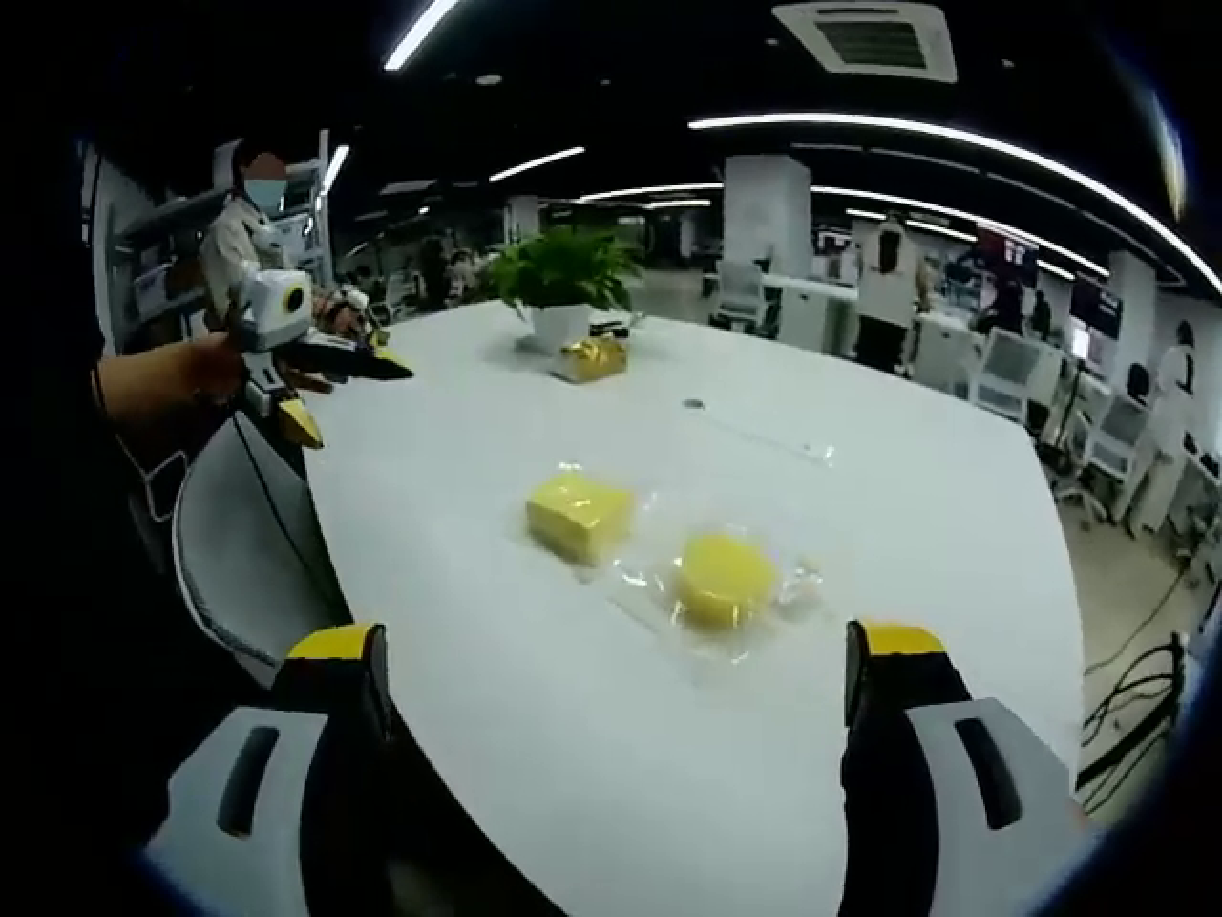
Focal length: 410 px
[request] In a re-render with exponential distance fog, which would show weaker contrast, the potted plant located at x=566, y=272 or the yellow silicone block located at x=579, y=516?
[reply] the potted plant
[request] Would a student be correct in claiming the camera is closer to the potted plant located at x=566, y=272 than to the yellow silicone block located at x=579, y=516?
[reply] no
